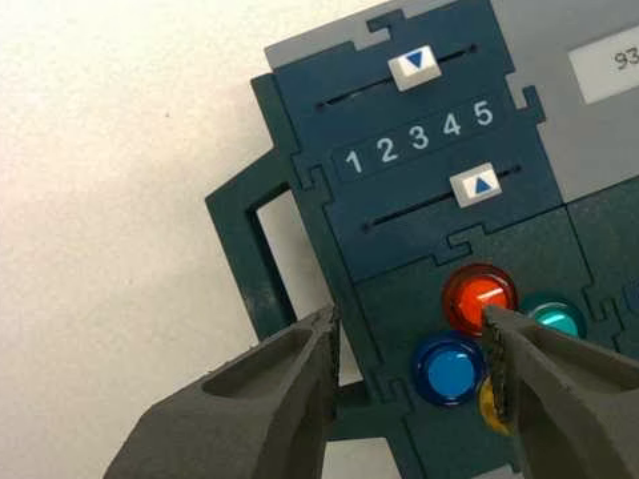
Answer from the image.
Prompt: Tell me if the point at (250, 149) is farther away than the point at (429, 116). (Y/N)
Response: Y

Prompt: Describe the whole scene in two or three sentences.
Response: A dark panel made of interlocking pieces lies at an angle on a pale surface, with a handle along one side. It has sliding controls, printed numbers, coloured round buttons and part of a display. Two dark gripper fingers reach in from the bottom of the view.

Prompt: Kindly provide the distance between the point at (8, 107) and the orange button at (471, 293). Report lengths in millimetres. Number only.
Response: 280

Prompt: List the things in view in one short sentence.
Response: There is a panel with a handle, two sliders, coloured round buttons, a partly visible display and two gripper fingers, all over a pale surface.

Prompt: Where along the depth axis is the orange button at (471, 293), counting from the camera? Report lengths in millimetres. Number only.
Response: 235

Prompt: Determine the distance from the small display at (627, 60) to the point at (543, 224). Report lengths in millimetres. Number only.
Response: 79

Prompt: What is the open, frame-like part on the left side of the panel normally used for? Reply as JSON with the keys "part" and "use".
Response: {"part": "handle", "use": "gripping and carrying the panel"}

